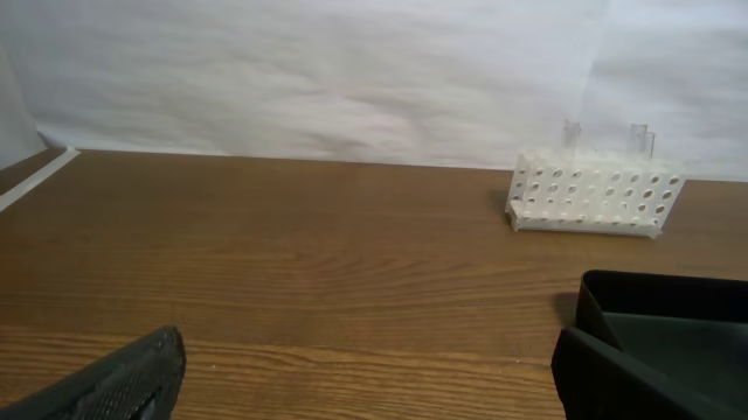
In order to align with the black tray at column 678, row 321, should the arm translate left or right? Right
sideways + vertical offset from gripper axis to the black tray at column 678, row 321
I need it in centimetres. 27.0 cm right, then 16.7 cm down
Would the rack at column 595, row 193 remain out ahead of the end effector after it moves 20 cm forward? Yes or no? Yes
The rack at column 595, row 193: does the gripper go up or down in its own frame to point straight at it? Down
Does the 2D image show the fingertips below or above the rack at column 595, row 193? Below
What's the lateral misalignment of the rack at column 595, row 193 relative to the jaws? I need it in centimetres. 24.8 cm right
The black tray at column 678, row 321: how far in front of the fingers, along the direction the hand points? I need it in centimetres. 20.6 cm
